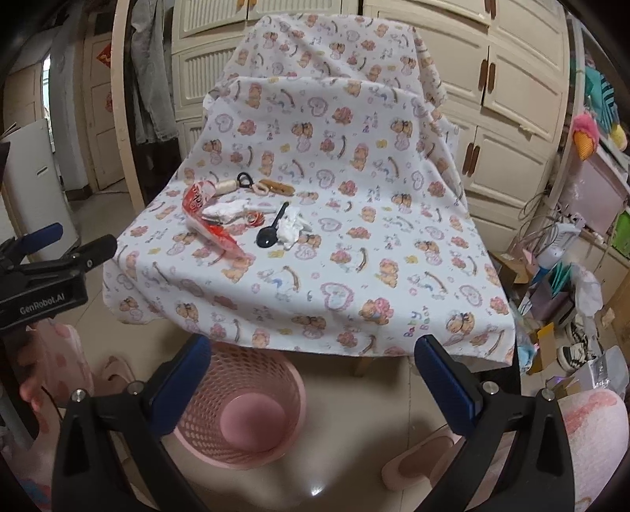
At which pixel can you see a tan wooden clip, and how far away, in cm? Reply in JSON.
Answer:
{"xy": [277, 187], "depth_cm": 38.9}

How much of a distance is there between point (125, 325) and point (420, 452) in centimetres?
94.1

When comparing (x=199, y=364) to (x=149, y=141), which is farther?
(x=149, y=141)

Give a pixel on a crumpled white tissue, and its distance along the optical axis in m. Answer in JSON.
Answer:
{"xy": [226, 208], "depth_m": 0.325}

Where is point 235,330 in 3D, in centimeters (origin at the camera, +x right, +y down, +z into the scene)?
(-9.9, 8.2, 28.9)

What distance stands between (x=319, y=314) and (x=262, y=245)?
0.112 meters

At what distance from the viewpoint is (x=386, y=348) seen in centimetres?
24.5

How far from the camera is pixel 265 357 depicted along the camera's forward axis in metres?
0.420

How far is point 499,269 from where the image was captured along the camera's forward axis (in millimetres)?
587

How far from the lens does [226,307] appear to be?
0.271 metres

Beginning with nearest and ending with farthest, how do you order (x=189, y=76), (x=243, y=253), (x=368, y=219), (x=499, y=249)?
(x=243, y=253) → (x=368, y=219) → (x=189, y=76) → (x=499, y=249)

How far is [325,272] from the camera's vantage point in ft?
0.847

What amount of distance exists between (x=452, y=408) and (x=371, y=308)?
161 mm

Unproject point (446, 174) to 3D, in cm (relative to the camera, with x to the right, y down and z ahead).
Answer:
(23.7, -16.3, 36.1)

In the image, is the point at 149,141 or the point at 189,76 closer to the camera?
the point at 189,76

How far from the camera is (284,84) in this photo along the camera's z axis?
1.008ft

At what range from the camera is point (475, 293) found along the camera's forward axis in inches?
9.63

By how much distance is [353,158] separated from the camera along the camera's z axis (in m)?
0.378

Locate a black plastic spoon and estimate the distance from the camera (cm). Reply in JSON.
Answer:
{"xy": [272, 232], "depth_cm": 30.4}

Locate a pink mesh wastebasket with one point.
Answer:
(240, 410)

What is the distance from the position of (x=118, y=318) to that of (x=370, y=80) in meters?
0.713
